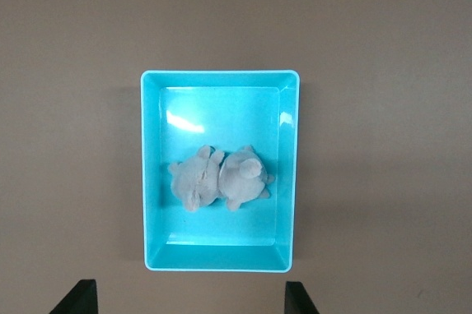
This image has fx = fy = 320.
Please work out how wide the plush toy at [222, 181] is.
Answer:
about 3.4 inches
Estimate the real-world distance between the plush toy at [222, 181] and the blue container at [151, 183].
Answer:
about 4.8 inches
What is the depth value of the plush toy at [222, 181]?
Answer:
about 21.3 inches
